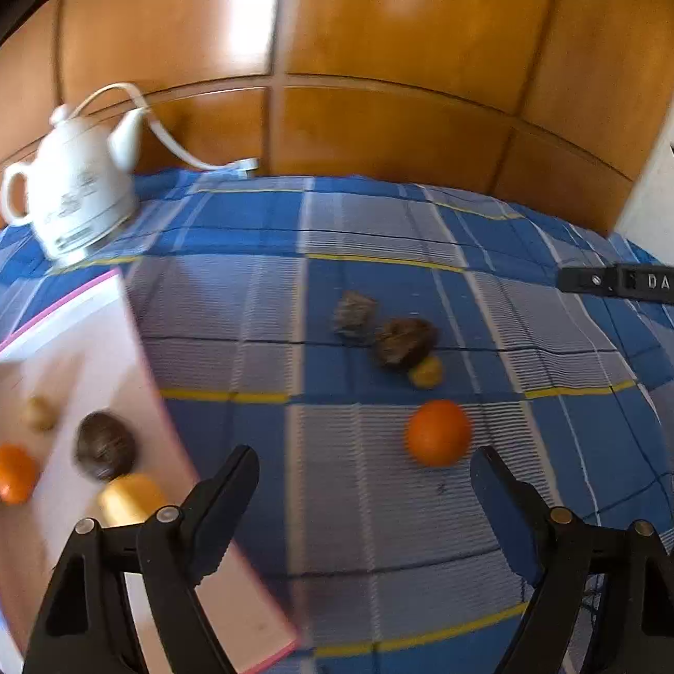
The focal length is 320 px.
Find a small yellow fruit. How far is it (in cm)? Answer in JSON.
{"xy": [427, 372], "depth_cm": 21.2}
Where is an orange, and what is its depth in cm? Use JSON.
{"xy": [438, 433], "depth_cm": 16.8}
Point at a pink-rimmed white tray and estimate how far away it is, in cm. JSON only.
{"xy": [108, 363], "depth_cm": 18.4}
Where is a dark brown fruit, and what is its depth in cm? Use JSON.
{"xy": [106, 446], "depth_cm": 12.9}
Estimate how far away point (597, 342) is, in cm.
29.3
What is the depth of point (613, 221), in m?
0.53
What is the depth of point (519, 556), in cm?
6.3
